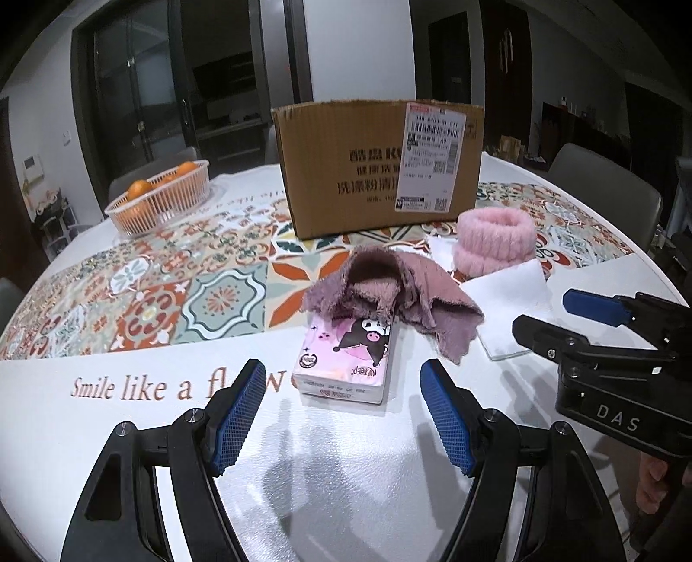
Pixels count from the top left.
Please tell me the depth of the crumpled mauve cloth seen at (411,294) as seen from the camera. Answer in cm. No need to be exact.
18 centimetres

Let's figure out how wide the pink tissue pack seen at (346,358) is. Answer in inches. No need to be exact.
2 inches

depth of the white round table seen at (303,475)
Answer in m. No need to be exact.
0.12 metres

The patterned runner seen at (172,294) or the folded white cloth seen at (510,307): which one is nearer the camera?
the folded white cloth

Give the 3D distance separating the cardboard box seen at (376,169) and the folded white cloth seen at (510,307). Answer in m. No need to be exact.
0.19 metres

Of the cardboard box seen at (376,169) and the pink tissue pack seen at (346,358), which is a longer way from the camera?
the cardboard box

